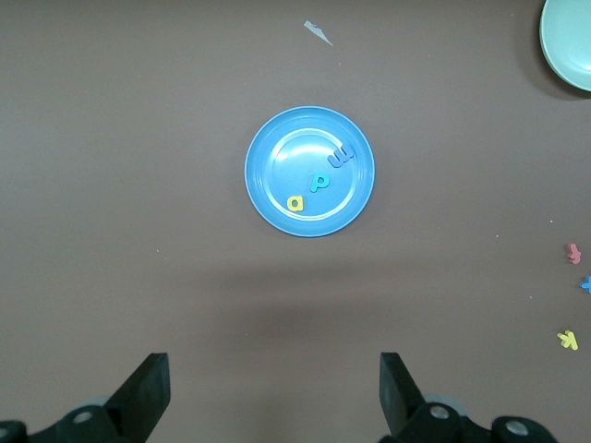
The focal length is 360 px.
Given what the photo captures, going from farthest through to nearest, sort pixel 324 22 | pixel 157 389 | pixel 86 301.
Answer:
pixel 86 301, pixel 324 22, pixel 157 389

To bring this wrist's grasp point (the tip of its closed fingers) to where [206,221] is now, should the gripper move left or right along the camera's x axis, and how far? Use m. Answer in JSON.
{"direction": "left", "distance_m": 0.138}

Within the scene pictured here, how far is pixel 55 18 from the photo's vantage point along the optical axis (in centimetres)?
54.4

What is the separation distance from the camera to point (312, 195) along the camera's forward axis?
0.566 meters

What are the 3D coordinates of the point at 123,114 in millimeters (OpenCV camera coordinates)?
(-276, -174, 560)

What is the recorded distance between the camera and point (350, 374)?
1.980 feet

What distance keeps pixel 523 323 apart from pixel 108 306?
0.693 metres

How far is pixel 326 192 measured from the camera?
0.565 metres

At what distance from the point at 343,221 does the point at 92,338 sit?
0.467 metres

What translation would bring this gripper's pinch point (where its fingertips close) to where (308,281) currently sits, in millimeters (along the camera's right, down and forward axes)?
(27, 29, 422)

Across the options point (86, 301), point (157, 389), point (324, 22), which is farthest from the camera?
point (86, 301)

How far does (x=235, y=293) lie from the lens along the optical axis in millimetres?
590

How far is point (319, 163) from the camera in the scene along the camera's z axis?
56.0 centimetres

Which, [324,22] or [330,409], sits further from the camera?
[330,409]

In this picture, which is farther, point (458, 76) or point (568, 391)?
point (568, 391)

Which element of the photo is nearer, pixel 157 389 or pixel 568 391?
pixel 157 389

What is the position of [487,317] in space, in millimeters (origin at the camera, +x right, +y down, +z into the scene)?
(313, 152, 590)

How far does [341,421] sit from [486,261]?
0.365m

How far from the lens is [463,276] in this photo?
0.583 m

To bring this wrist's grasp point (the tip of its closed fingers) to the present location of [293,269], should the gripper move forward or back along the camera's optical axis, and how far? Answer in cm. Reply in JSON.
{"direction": "forward", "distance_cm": 42.1}

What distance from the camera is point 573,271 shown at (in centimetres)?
58.1

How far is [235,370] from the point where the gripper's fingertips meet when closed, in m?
0.488

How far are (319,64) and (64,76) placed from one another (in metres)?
0.399

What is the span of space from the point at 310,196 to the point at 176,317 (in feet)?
0.989

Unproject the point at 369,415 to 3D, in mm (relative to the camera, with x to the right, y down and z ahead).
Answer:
(123, 328, 612)

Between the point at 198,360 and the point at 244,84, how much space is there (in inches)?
18.06

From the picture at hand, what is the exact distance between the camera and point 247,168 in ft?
1.793
